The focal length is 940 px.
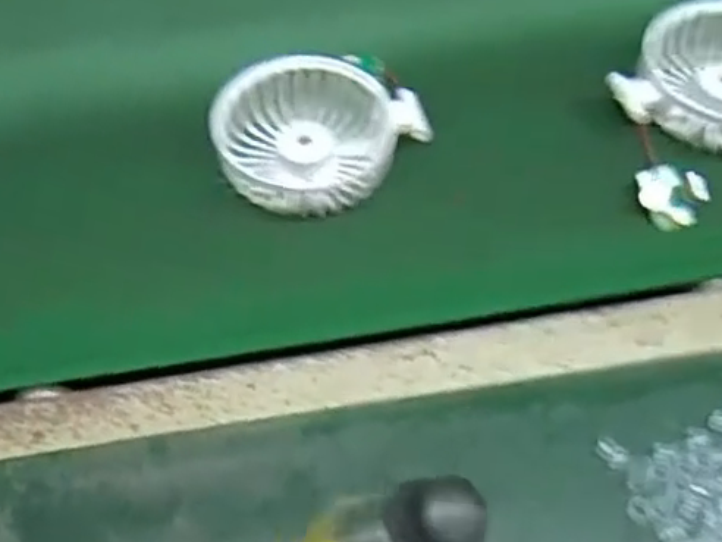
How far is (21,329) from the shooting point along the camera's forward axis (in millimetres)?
540

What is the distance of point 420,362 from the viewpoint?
0.424 metres

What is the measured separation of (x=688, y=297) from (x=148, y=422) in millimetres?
260

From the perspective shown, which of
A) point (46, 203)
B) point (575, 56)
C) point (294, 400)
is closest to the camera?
point (294, 400)

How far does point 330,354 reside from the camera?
43.0 cm

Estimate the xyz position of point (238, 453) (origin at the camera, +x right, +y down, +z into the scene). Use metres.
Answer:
(-0.053, 0.078, 0.395)

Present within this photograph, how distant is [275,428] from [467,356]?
0.092 m

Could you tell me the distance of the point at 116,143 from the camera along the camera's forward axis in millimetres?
579

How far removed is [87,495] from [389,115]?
0.775ft

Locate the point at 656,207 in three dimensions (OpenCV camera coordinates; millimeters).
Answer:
(146, -31, 486)

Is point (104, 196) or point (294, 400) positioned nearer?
point (294, 400)

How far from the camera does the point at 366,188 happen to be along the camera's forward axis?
480 mm

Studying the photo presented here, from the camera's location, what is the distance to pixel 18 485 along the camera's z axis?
379mm

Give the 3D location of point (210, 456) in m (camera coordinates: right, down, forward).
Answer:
(-0.065, 0.079, 0.393)

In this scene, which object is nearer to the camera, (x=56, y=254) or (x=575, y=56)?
(x=56, y=254)

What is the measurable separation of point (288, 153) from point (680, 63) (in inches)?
8.74

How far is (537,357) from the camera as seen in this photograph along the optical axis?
426 millimetres

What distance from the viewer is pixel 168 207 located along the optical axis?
0.591 meters

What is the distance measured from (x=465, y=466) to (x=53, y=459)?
173mm

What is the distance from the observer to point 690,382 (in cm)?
42.2

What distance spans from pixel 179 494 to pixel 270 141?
0.626 feet

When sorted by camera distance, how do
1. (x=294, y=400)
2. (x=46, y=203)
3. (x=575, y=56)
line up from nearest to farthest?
1. (x=294, y=400)
2. (x=46, y=203)
3. (x=575, y=56)

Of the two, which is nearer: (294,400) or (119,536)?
(119,536)
